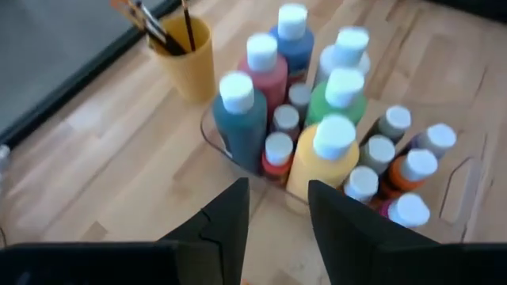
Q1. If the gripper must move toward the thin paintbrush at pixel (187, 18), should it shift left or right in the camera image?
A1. Left.

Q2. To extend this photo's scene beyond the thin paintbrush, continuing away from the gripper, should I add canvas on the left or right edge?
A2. Left.

